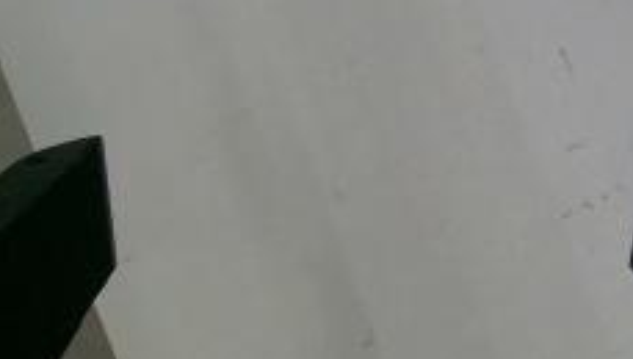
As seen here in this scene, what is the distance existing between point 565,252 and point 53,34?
0.813 feet

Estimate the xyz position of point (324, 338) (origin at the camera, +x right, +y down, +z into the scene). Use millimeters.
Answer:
(4, 68, 265)

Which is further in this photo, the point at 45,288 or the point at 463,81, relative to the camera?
the point at 463,81

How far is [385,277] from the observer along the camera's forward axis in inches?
10.55

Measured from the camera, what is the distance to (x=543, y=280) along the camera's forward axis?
27.5 centimetres

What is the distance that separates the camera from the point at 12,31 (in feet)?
0.840

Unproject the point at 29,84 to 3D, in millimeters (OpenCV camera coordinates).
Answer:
(-124, -41, 256)

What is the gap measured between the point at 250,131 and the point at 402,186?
7.2 cm

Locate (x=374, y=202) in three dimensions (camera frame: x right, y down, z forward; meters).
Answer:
(0.026, 0.010, 0.268)

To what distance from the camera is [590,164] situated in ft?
0.913

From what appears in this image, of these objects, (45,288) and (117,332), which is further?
(117,332)

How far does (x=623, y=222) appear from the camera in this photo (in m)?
0.279

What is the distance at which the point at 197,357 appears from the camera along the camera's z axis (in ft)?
0.853

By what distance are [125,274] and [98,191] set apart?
17.6cm

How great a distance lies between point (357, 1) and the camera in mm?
270

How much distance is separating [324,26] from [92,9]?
0.103 metres

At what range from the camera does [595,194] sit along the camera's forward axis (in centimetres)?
27.8

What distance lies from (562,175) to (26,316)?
0.251 meters

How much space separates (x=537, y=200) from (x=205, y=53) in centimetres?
16.4

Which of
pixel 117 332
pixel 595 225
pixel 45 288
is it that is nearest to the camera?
pixel 45 288

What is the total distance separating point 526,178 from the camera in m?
0.275

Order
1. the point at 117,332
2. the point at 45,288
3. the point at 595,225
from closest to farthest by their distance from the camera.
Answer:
the point at 45,288, the point at 117,332, the point at 595,225

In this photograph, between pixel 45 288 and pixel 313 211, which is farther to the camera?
pixel 313 211
